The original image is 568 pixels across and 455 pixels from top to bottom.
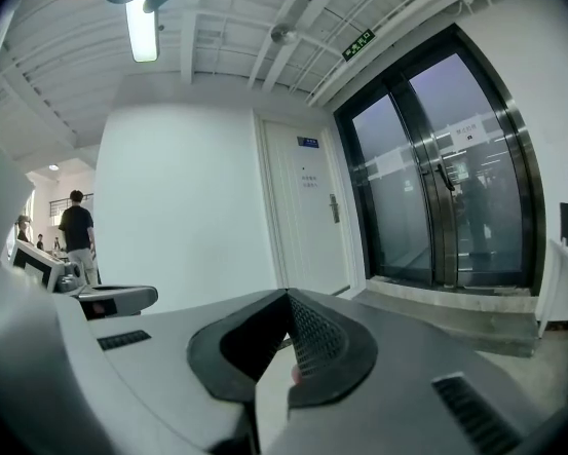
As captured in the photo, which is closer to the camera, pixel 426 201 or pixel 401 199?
pixel 426 201

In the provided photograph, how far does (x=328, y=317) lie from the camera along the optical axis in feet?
0.237

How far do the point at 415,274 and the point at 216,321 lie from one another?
6.650 ft

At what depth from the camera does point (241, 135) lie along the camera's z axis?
123.7 centimetres

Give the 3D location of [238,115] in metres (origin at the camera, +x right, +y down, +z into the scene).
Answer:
(-0.438, -1.057, 1.224)

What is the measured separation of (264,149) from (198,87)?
0.940m

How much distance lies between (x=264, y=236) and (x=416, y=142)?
5.673 ft

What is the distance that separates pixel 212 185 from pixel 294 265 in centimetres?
101.7

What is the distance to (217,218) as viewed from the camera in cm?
113.1

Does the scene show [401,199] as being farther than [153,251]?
Yes

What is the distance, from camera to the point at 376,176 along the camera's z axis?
1624 mm

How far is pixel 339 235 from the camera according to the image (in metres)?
1.738

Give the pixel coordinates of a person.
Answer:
(76, 228)

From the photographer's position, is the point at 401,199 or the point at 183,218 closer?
the point at 183,218

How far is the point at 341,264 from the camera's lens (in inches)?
68.21

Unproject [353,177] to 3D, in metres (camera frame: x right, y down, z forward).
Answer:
(0.900, -0.637, 1.815)

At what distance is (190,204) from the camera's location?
1039 millimetres

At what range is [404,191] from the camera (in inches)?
53.62
